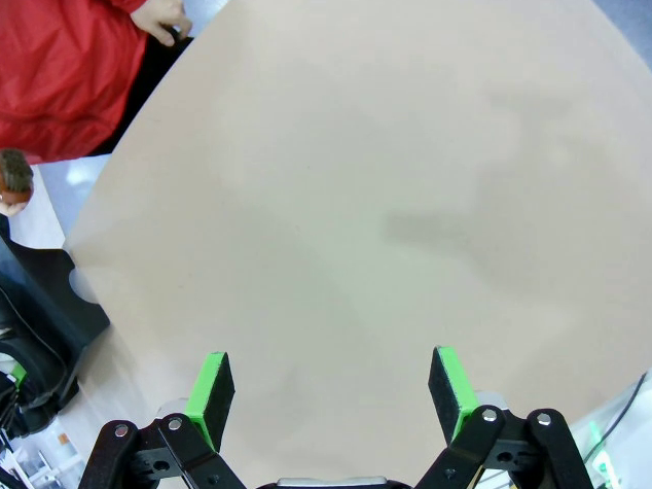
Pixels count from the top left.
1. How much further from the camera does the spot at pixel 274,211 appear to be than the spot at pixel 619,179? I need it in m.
0.12 m
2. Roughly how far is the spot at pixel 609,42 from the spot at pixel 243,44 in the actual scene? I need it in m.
0.38 m
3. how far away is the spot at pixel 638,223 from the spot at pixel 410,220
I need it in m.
0.22 m
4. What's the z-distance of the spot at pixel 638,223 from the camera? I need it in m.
0.25 m
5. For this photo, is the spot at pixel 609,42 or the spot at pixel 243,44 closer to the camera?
the spot at pixel 609,42
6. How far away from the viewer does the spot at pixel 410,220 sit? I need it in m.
0.33 m
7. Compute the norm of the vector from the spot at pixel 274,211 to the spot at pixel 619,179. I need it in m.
0.34 m
